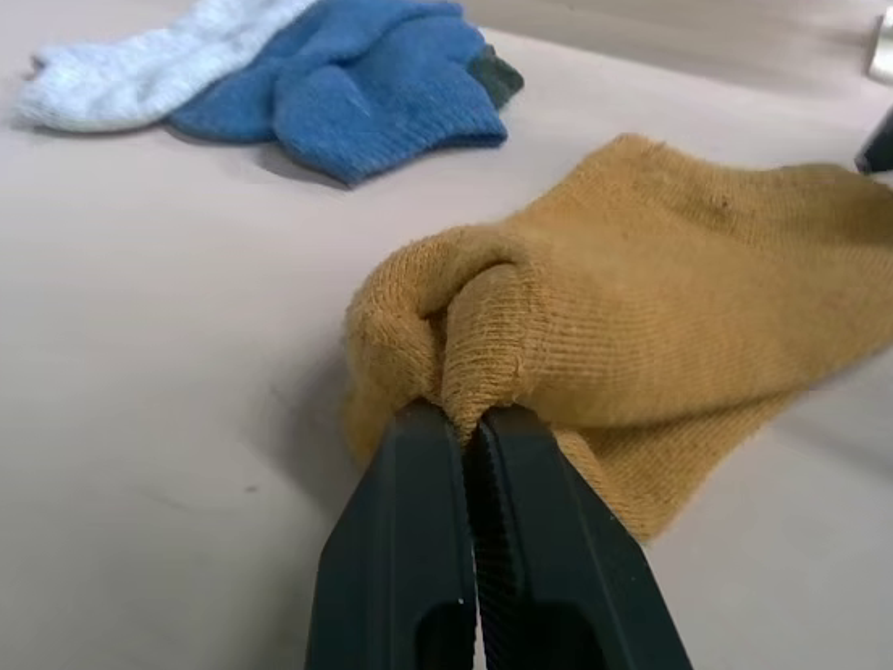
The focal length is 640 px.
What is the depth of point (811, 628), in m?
0.100
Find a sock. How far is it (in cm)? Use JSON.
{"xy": [117, 86], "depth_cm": 24.9}
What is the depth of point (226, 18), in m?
0.310
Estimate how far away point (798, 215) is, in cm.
18.5
